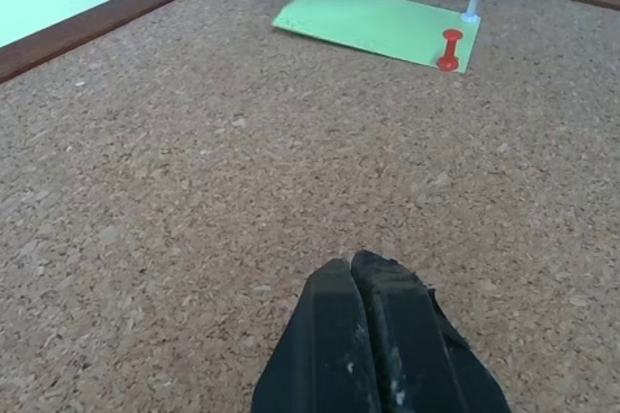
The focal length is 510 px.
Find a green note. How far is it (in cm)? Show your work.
Pixel: (377, 24)
Opposite edges: (290, 3), (473, 46)
Span in the image = √((473 - 290)² + (46 - 3)²) = 188 px
Physical span ≈ 7.7 cm
Distance = focal length × physical span / span in the image = 510 × 7.7 / 188 = 20.9 cm
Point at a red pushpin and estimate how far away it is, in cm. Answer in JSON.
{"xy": [447, 63], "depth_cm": 17.7}
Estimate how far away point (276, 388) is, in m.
0.07
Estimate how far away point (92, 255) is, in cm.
11.5
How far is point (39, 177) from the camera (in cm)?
13.4
